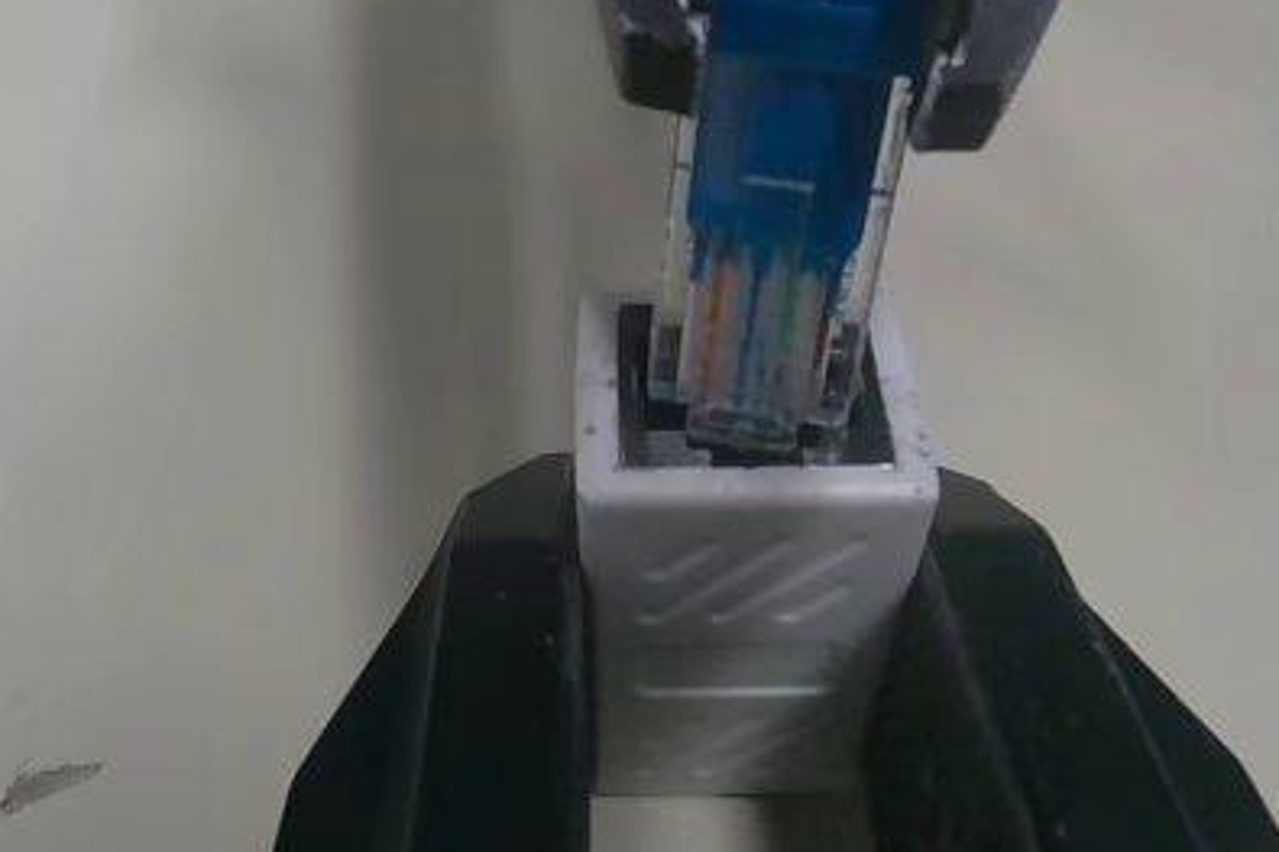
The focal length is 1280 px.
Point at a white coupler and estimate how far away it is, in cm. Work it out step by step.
Location: (746, 600)
Endpoints: (577, 545), (924, 545)
Apparent size = 924 - 577 = 347 px
Real size ≈ 2.0 cm
Distance = focal length × real size / apparent size = 1280 × 2.0 / 347 = 7.4 cm
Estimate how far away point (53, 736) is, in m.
0.098
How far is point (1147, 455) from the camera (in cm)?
12.1
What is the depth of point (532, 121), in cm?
15.0
